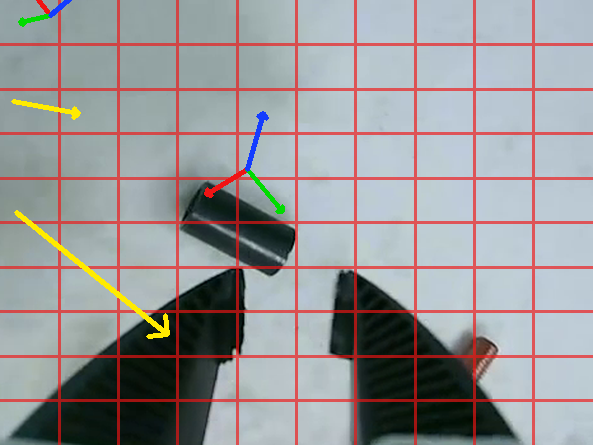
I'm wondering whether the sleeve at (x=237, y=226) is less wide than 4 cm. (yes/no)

Yes.

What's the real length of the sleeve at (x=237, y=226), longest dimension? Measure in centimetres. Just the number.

3.5

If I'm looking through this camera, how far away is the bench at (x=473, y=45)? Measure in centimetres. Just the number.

21.7

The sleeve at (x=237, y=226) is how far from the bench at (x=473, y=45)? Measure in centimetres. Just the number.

11.6

